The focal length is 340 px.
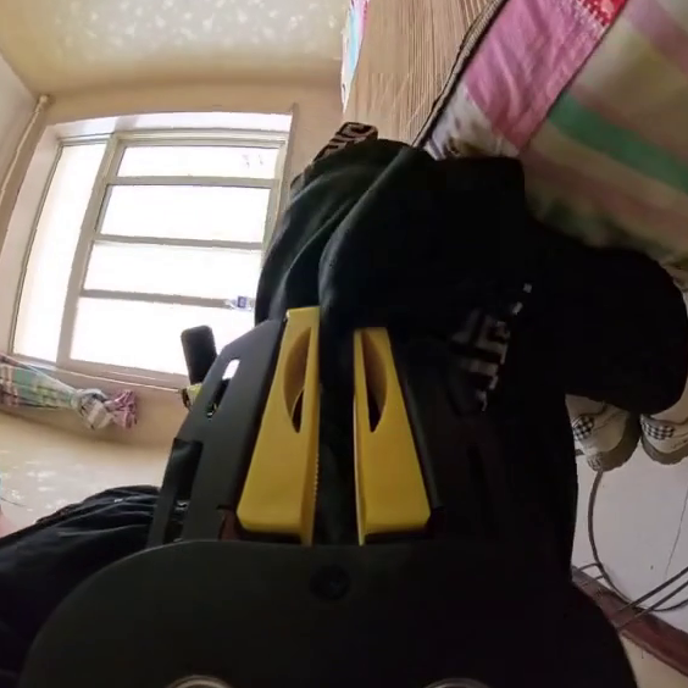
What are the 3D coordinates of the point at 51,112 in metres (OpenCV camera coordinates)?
(-2.533, -1.965, 1.803)

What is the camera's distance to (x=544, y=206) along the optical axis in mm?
289

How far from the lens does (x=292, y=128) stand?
205.7 cm

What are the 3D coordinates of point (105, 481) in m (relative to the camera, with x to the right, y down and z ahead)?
(-1.066, 0.643, 1.239)

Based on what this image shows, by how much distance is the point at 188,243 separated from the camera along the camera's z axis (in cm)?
216.4

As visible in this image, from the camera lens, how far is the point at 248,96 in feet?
6.682

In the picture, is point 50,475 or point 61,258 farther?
point 61,258

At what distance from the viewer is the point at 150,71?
1.818 meters

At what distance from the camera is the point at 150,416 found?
188.2cm

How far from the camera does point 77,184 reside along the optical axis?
2.092 meters

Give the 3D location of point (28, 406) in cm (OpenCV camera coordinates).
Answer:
(-213.0, 47.5, 167.4)

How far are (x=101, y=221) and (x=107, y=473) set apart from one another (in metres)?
1.918

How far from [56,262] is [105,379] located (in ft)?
3.770

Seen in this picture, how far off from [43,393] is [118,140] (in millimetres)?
2090

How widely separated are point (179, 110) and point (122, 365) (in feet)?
6.374

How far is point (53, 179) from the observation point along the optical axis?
81.06 inches

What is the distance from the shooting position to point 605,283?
0.973 ft

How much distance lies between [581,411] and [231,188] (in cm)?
249.2

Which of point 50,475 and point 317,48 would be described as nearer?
point 50,475

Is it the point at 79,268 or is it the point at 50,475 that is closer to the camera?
the point at 50,475

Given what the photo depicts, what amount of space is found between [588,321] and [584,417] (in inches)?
12.30
